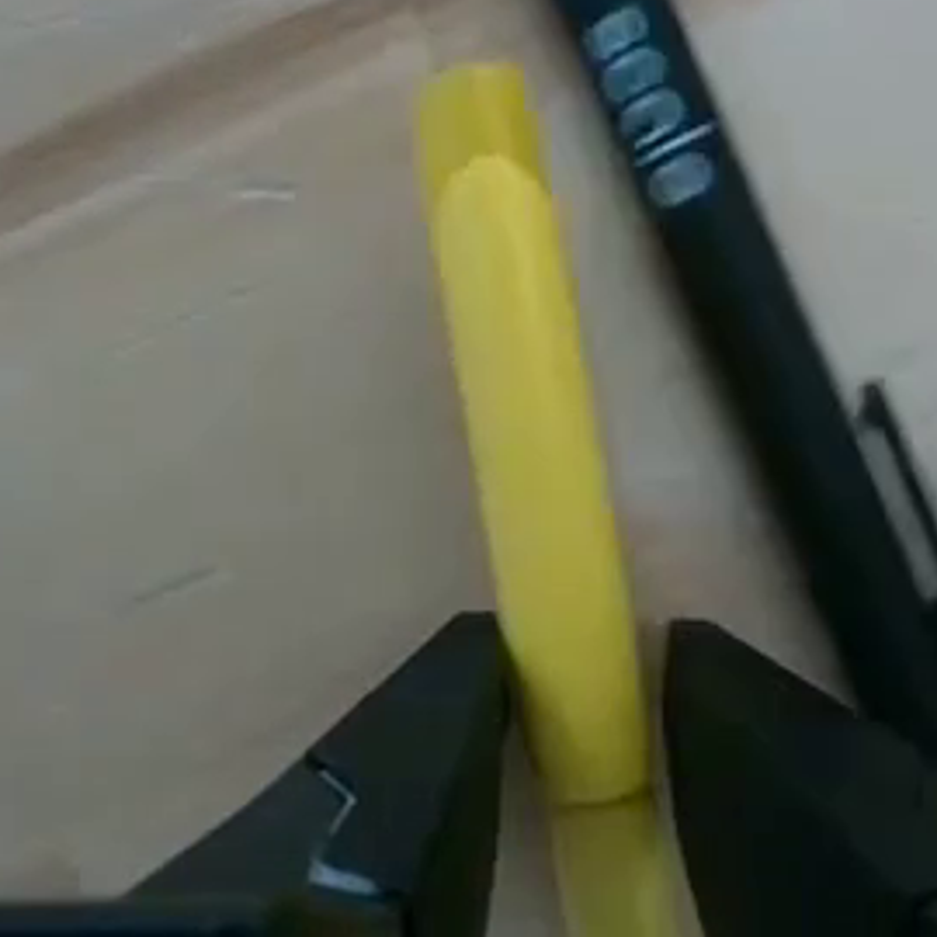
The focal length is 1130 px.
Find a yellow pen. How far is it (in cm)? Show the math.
Location: (532, 543)
Endpoints: (495, 589), (625, 564)
Size in the image = √((625 − 495)² + (589 − 564)²) = 132 px
Actual size ≈ 1.1 cm
Distance = focal length × actual size / size in the image = 1130 × 1.1 / 132 = 9.4 cm
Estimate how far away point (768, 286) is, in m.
0.094
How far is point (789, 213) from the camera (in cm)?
10.1
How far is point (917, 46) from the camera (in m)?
0.101
